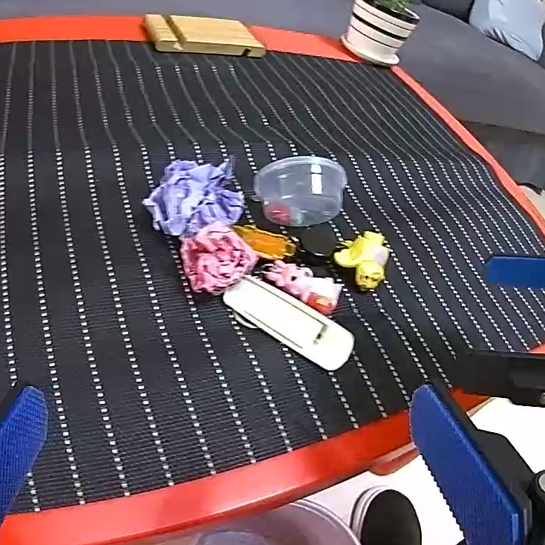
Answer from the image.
**Question:** In a mirror-image copy of this photo, is the crumpled purple paper ball at (x=196, y=194) to the left or right of the potted cactus? Answer in JSON.
**Answer:** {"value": "right"}

**Question:** If the crumpled purple paper ball at (x=196, y=194) and the yellow toy got mixed up and traded places, where would the yellow toy sit relative to the crumpled purple paper ball at (x=196, y=194) afterward, right or left? Answer in JSON.
**Answer:** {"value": "left"}

**Question:** Which side edge of the image does the crumpled pink paper ball at (x=217, y=257) fail to be nearer to than the potted cactus, right or left? Answer in JSON.
**Answer:** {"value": "right"}

**Question:** A robot computes the horizontal offset from the wooden block at (x=203, y=34) to the yellow toy in image pixels, with x increasing rightward. Is that offset negative or positive? Answer in JSON.
**Answer:** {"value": "positive"}

**Question:** With y measured downward from the top of the image, whose center has the higher y number, the wooden block at (x=203, y=34) or the yellow toy? Answer in JSON.
**Answer:** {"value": "the yellow toy"}

